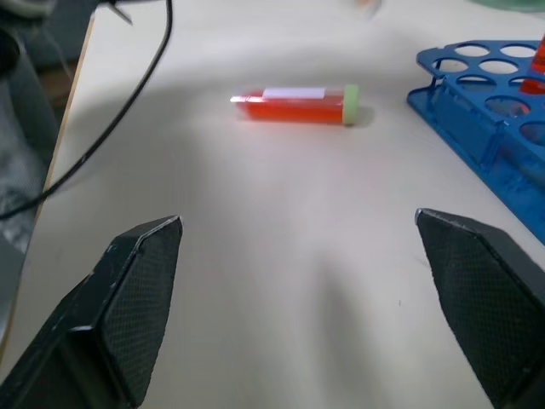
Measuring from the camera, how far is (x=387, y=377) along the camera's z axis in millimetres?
151

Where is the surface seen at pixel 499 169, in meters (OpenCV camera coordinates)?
(0.160, -0.023, 0.231)

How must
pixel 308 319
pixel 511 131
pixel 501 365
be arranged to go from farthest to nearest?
pixel 511 131 → pixel 308 319 → pixel 501 365

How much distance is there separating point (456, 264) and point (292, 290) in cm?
11.8

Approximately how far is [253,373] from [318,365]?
31mm

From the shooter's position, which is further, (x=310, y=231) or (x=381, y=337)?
(x=310, y=231)

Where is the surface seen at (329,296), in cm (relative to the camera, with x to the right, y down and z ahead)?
(3.4, 5.1, 18.5)

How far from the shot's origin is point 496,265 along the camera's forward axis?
0.217ft

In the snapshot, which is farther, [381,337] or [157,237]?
[381,337]

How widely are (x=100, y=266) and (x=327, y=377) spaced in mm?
128

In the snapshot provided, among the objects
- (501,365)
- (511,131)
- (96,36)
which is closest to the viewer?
(501,365)

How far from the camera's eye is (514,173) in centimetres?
22.2

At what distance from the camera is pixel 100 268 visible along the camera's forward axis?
6.5 cm

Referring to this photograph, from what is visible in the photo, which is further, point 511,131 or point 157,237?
point 511,131

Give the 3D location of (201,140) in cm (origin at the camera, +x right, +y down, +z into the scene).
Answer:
(-5.8, -5.6, 29.6)

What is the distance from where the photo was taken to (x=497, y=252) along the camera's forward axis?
0.067 meters

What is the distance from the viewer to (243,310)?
181 millimetres

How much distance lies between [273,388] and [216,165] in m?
0.170

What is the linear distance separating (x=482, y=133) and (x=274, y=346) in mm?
203

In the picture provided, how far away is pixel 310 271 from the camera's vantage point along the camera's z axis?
19.6 centimetres

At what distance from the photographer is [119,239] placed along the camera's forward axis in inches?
2.88

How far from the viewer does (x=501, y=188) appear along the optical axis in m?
0.227

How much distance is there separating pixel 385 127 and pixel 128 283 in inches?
10.81
